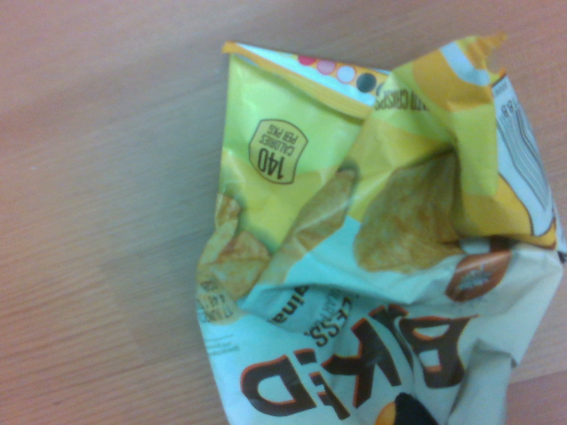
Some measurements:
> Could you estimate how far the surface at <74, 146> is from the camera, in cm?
Around 13.8 cm.
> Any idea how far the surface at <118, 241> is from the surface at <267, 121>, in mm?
Just about 55 mm.
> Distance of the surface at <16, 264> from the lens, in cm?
Approximately 14.8 cm.
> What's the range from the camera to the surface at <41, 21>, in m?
The surface at <41, 21> sits about 0.127 m away.
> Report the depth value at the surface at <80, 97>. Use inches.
5.3 in.
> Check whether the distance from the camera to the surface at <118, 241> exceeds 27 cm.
No.
